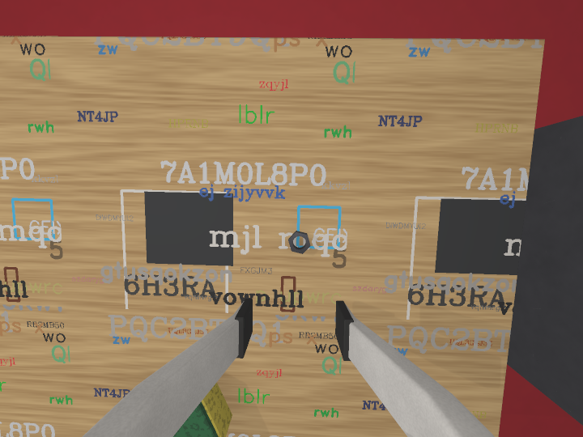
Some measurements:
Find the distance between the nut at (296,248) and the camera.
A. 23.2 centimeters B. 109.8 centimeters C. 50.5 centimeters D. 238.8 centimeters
A. 23.2 centimeters
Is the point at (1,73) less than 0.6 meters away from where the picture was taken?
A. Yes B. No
A. Yes
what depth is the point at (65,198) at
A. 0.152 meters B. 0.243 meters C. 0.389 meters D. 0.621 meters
B. 0.243 meters
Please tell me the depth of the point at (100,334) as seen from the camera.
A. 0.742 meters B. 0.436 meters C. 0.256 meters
C. 0.256 meters
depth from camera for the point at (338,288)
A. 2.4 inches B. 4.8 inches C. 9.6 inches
C. 9.6 inches
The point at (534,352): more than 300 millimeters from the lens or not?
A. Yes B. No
A. Yes
